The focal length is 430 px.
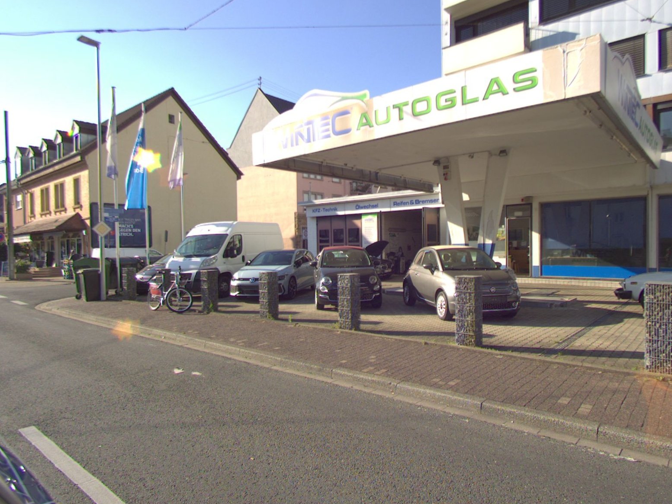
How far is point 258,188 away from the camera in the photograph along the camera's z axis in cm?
4496

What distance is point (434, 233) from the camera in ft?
65.4

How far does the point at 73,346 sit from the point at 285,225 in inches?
1370

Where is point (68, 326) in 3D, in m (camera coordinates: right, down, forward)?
(-6.17, 1.68, 10.23)

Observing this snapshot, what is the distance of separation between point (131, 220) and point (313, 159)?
73.0 ft

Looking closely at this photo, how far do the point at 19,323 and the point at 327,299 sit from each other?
24.8ft

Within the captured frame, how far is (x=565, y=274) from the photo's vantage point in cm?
1556

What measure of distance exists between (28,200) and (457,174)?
125 ft

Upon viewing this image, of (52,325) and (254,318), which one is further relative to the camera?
(52,325)

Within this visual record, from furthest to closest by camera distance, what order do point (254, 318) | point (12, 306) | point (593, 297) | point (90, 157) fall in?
point (90, 157), point (12, 306), point (593, 297), point (254, 318)

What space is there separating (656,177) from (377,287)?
10.00 m

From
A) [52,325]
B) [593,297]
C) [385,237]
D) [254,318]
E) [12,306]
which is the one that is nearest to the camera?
[254,318]

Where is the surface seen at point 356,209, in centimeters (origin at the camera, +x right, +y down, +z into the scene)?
(111, -217, 2276)

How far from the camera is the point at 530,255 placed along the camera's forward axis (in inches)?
765

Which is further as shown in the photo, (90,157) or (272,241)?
(90,157)

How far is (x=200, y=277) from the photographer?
1306 centimetres

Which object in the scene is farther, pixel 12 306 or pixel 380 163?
pixel 12 306

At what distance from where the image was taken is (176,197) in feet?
106

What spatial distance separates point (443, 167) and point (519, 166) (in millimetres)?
3254

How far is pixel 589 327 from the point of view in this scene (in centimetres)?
752

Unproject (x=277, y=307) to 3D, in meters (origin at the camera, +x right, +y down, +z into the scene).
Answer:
(-1.26, 1.17, 9.38)

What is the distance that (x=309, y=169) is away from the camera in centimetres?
1257

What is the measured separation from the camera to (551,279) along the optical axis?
15280mm
